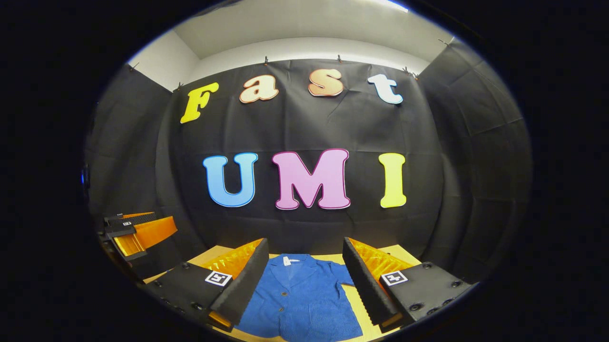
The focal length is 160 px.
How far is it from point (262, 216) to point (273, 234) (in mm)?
118

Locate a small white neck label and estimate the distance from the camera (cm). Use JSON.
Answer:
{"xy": [287, 261], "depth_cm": 61.5}

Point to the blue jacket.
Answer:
[299, 299]

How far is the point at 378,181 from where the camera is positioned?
0.654m

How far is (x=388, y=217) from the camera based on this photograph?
64.6 centimetres

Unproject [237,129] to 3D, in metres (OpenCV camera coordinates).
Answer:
(-0.359, -0.271, 0.709)

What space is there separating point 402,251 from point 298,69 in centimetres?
128.8

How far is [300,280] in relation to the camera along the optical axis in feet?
1.470

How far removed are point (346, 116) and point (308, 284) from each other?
0.845 metres

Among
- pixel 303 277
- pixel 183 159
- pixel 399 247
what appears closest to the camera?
pixel 303 277

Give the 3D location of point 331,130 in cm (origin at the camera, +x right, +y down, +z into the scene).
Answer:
(12.4, -24.0, 68.6)

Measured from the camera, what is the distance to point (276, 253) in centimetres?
70.6

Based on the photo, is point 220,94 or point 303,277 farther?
point 220,94

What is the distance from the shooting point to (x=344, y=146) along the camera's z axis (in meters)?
0.676

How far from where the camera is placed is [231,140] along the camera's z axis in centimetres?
70.5

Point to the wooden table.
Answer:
(366, 316)

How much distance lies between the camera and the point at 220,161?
2.278ft

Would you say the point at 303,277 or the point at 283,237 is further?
the point at 283,237

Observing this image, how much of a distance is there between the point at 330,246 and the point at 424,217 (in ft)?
1.827

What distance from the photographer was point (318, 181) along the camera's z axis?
26.24 inches
